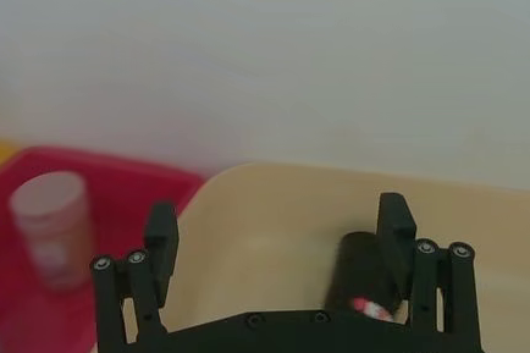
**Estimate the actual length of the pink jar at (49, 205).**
87 millimetres

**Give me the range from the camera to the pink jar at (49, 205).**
334 millimetres

